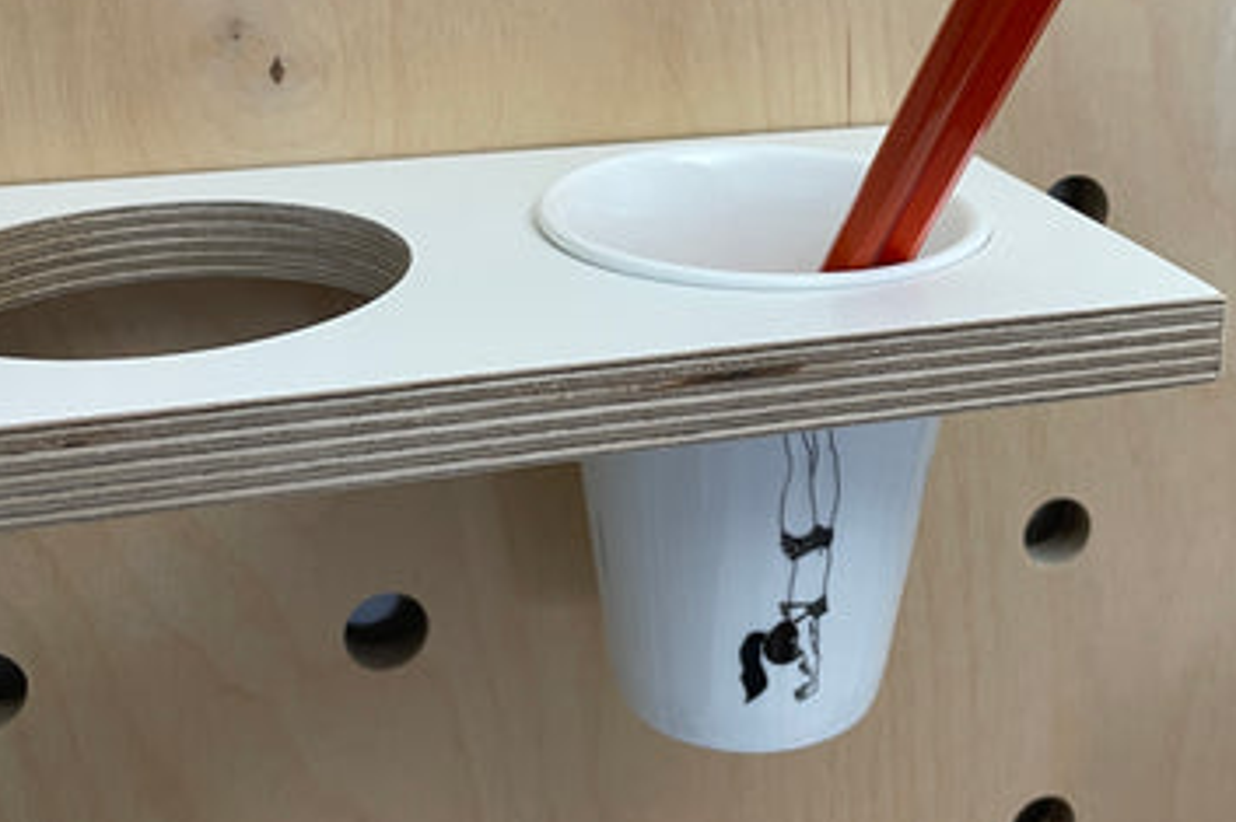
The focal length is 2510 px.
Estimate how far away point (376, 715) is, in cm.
46.3
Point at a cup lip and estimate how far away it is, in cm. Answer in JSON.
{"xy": [740, 278], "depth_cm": 36.7}
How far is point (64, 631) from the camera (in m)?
0.439
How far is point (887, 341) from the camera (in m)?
0.356
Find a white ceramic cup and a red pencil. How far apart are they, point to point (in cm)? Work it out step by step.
White ceramic cup: at (747, 512), depth ≈ 39.7 cm
Red pencil: at (964, 29), depth ≈ 36.7 cm
Difference in the image plane ≈ 8.1 cm
Depth difference = 39.7 - 36.7 = 3.0 cm
Straight-line distance = √(difference in the image plane² + depth difference²) = √(8.1² + 3.0²) = 8.6 cm
